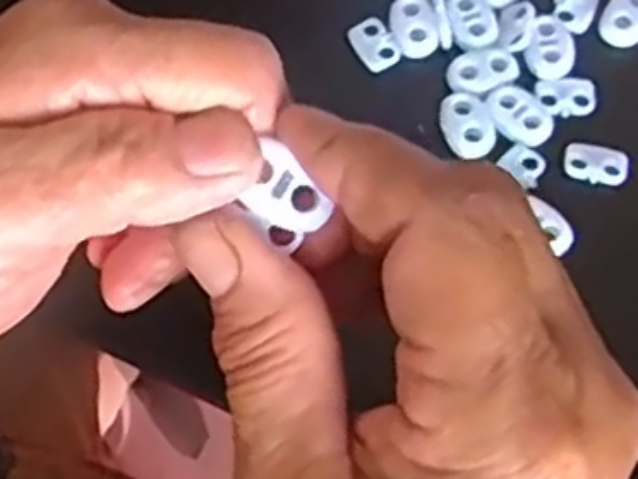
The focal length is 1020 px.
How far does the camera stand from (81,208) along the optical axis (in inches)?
7.06

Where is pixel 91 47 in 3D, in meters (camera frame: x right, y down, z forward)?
(-0.042, -0.035, 0.185)

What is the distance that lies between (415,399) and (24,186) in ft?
0.252

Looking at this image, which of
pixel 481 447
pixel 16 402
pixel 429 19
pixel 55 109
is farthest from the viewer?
pixel 16 402

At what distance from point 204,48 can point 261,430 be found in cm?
7.2

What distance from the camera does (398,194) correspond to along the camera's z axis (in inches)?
6.93

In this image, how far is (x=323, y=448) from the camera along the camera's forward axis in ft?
0.601

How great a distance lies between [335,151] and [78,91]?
0.159 feet

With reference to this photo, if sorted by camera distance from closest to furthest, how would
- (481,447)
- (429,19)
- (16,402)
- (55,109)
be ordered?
(481,447), (55,109), (429,19), (16,402)

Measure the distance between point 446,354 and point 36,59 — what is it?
0.296 ft

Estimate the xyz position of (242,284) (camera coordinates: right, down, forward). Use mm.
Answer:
(-14, 8, 190)

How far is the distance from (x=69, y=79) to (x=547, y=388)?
0.326 feet

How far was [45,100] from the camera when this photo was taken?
18.3 centimetres

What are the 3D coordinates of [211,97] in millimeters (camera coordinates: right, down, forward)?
(-20, -27, 191)

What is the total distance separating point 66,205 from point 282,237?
0.044m

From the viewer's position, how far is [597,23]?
343 millimetres

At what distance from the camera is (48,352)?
60.2cm

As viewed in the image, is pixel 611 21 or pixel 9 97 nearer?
pixel 9 97

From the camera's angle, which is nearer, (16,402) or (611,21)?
(611,21)

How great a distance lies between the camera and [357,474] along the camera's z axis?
0.184 metres

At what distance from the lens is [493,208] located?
17.6 cm

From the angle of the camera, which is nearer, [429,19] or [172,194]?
[172,194]

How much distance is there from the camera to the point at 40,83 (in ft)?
0.597
